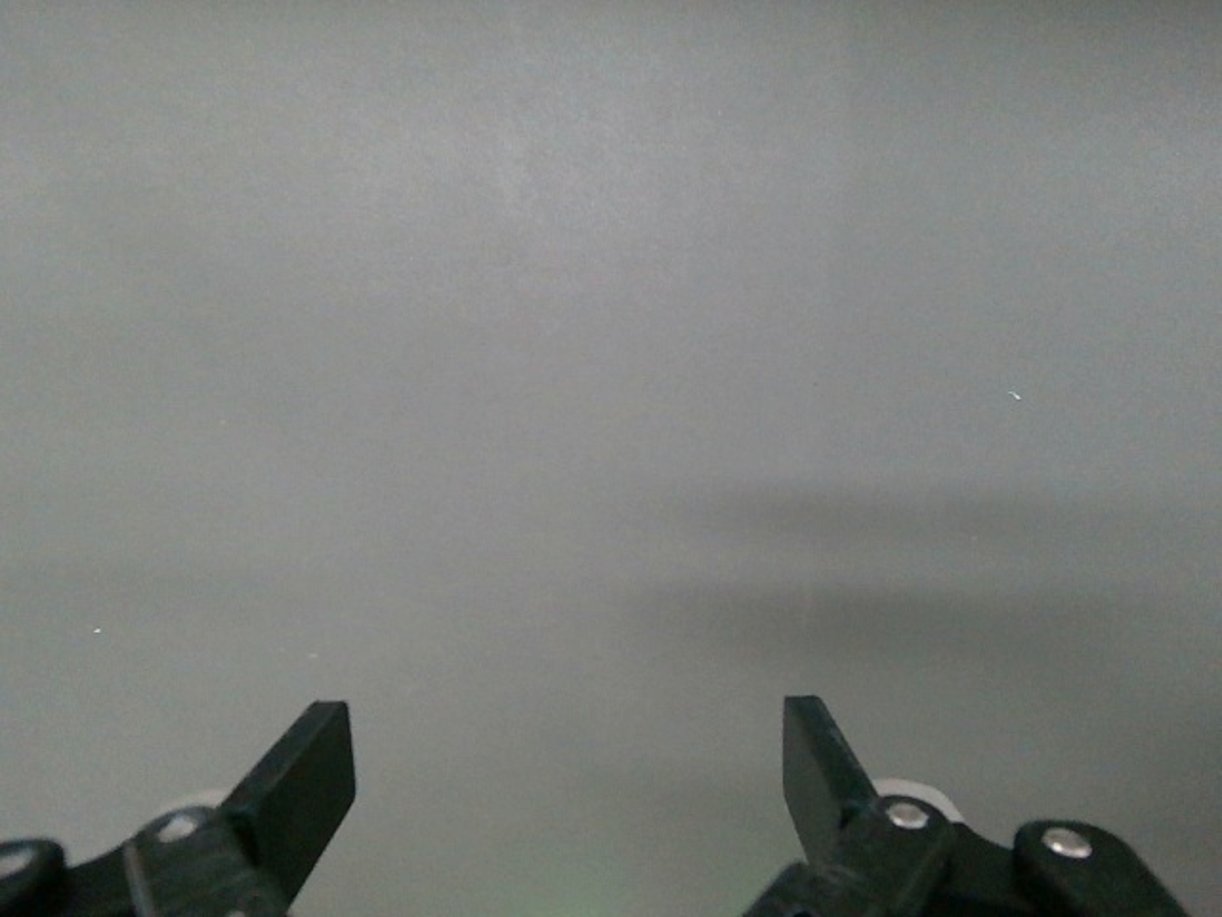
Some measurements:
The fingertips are 362 millimetres off the table.
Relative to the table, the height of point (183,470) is 0 millimetres.
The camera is 507 millimetres above the table.
